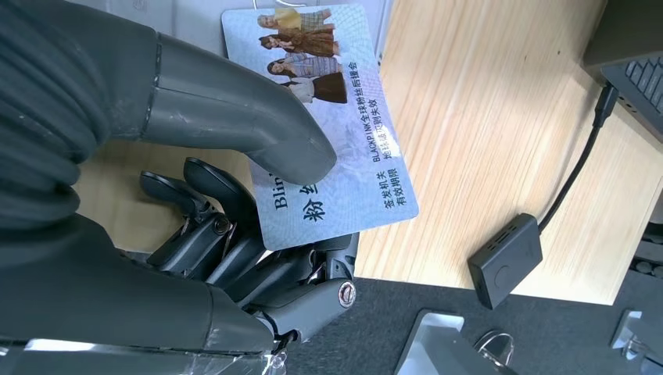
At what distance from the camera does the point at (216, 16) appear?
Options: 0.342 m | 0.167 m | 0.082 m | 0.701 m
0.167 m
